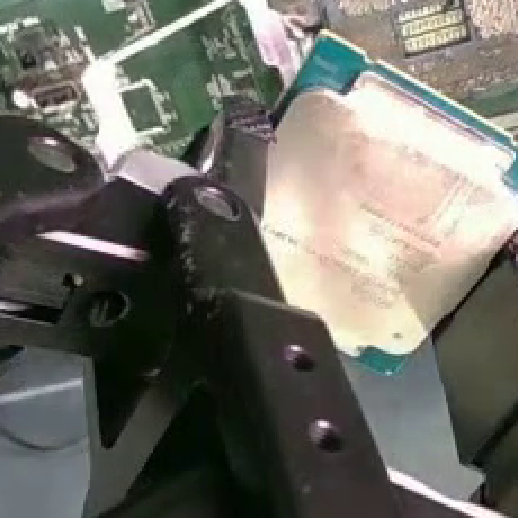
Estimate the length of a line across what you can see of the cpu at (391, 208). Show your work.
Actual size: about 4.4 cm
Endpoints: (272, 111), (479, 279)
Apparent size = sqrt((479 - 272)^2 + (279 - 111)^2) = 267 px
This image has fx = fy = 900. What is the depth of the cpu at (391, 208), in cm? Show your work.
Distance = focal length * actual size / apparent size = 900 * 4.4 / 267 = 14.8 cm
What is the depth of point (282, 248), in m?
0.148
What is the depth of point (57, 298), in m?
0.102
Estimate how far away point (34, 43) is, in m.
0.260
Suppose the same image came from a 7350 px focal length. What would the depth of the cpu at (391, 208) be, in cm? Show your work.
Distance = focal length * actual size / apparent size = 7350 * 4.4 / 267 = 121.1 cm
